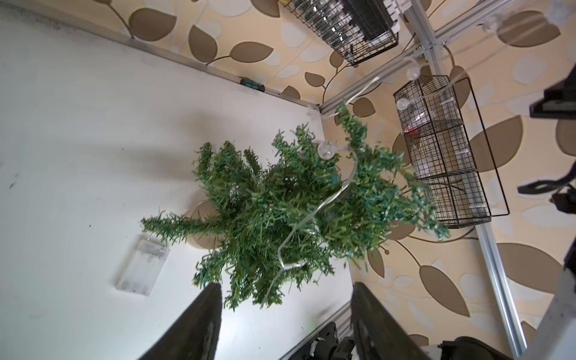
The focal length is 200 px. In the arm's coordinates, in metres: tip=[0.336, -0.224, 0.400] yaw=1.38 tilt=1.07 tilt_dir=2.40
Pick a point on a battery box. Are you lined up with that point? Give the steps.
Battery box: pixel (142, 266)
Going straight down, the gripper lands at: (137, 272)
Offset right in the picture ≈ 0.005 m
Offset up in the picture ≈ 0.008 m
Picture right, in the arm's axes = (cos(yaw), sin(yaw)) = (cos(1.38), sin(1.38)) = (0.190, 0.982)
Picture up, in the arm's axes = (-sin(yaw), cos(yaw)) = (-0.982, 0.190)
Move = offset right · picture right + offset up · picture up = 0.005 · (0.190, 0.982) + 0.008 · (-0.982, 0.190) = (-0.007, 0.006) m
Target = tip + move = (0.336, -0.224) + (-0.007, 0.006) = (0.329, -0.218) m
Distance to move = √((-0.007)² + 0.006²) = 0.009 m
Lined up (within 0.02 m)? 0.009 < 0.02, so yes
